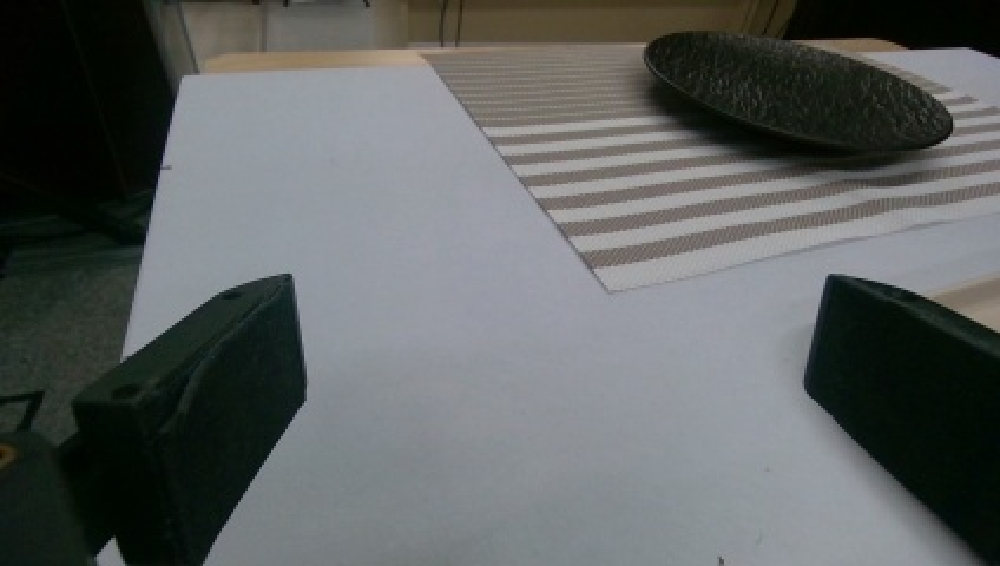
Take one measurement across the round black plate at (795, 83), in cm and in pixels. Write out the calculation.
True span ≈ 20.4 cm
Edges: (644, 54), (950, 130)
Span in the image = √((950 − 644)² + (130 − 54)²) = 315 px
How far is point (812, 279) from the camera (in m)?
0.233
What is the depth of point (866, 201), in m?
0.293
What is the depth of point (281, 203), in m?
0.238
